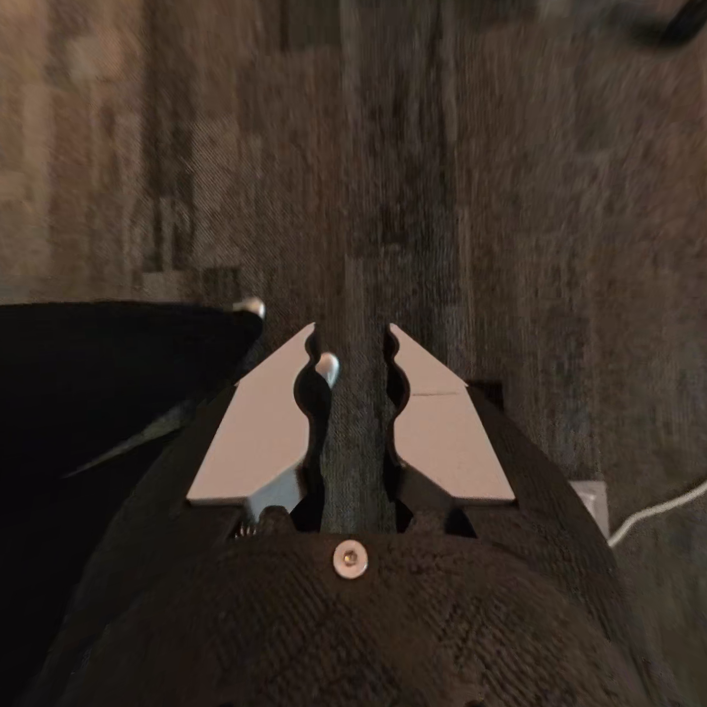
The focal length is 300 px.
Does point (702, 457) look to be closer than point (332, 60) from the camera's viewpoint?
Yes

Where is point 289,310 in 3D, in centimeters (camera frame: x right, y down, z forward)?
(-14.9, -10.0, 69.0)

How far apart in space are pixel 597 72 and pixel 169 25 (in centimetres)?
100.8

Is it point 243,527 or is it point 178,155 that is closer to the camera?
point 243,527

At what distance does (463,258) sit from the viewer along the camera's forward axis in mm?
657

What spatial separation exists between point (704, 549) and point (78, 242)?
1.56m

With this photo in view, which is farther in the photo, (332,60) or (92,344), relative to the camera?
(332,60)

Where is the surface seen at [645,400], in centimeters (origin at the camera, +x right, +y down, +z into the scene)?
(60.6, 9.7, 61.5)

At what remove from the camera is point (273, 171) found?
702 mm

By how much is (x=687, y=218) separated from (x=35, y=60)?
159.6 cm

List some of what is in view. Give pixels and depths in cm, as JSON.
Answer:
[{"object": "dark trouser leg", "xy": [114, 382], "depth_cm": 29.2}]

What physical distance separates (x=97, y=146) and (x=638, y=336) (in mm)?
1336

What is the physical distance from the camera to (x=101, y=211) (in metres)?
0.74

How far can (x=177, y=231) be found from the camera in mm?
720

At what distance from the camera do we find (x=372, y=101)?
0.69 meters

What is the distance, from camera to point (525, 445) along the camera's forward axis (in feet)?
0.25

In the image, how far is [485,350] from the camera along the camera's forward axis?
648 mm

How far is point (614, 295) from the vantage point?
62.5cm
